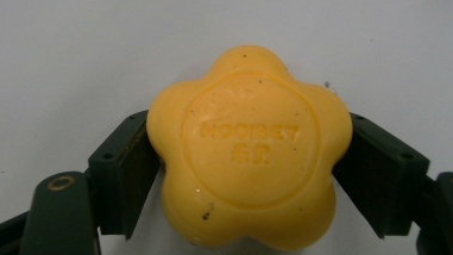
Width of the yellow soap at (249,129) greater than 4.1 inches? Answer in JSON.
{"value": false}

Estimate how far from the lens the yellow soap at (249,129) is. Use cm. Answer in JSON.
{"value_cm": 6.5}

